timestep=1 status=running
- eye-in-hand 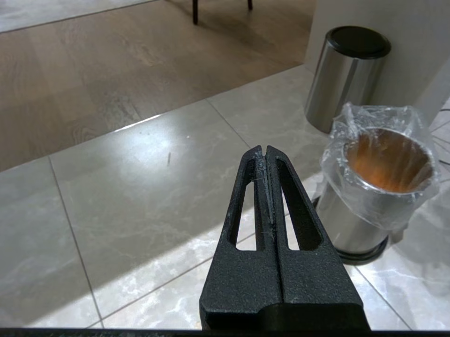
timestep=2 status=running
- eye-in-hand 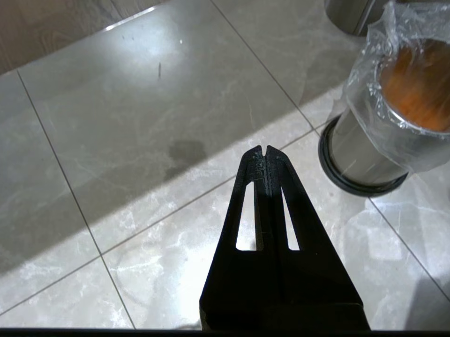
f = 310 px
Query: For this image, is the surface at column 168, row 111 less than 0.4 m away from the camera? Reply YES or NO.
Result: NO
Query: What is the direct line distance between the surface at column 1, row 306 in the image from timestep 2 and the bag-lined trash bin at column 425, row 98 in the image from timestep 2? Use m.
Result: 1.00 m
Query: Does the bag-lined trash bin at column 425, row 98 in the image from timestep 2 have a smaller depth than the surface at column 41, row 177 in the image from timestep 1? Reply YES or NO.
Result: YES
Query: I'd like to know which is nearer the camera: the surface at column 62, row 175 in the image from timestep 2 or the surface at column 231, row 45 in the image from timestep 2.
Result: The surface at column 62, row 175 in the image from timestep 2
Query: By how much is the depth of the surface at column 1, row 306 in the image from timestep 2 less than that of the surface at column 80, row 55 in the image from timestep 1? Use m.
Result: 0.86 m
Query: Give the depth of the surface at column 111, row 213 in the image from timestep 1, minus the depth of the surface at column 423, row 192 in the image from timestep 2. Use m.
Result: 0.18 m
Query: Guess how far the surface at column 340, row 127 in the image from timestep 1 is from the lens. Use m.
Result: 0.67 m
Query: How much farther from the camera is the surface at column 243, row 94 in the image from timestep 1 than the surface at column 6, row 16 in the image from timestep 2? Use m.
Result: 0.31 m
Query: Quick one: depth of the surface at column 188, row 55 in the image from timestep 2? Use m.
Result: 0.92 m
